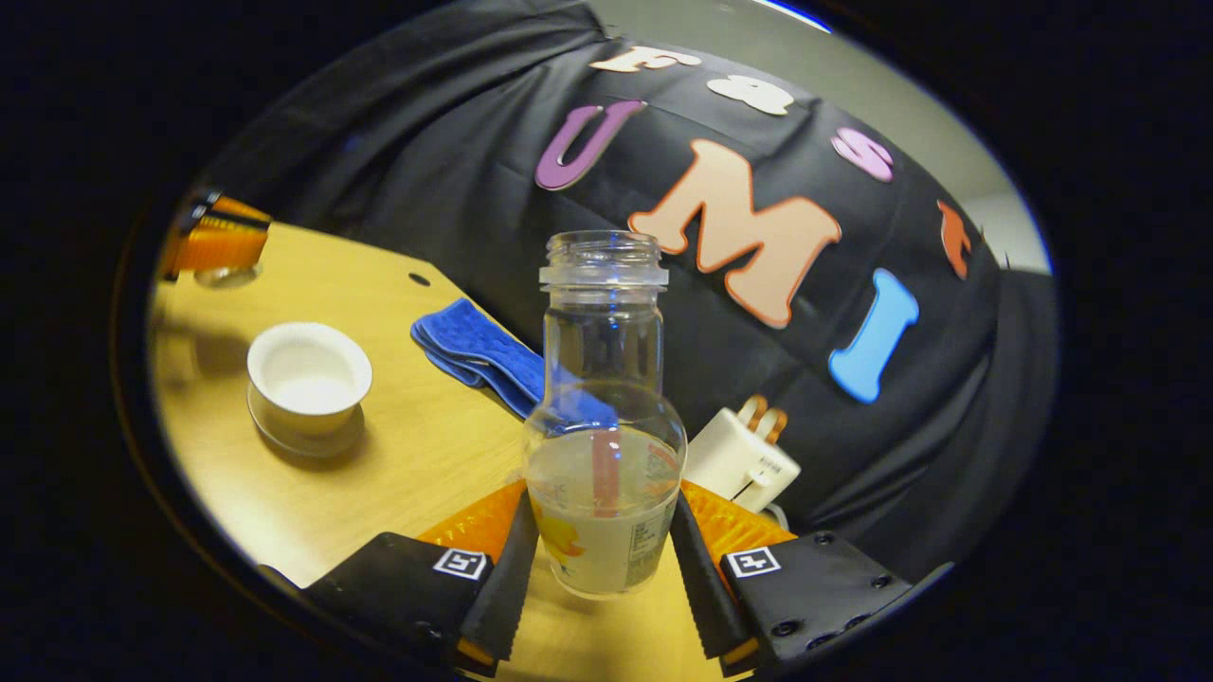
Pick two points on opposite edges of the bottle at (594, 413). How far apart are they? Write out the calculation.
True span: about 5.2 cm
Edge pixels: (532, 411), (679, 417)
Span in pixels = sqrt((679 - 532)^2 + (417 - 411)^2) = 147 px
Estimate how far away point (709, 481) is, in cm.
32.0
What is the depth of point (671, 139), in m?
0.50
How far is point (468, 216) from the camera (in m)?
0.62
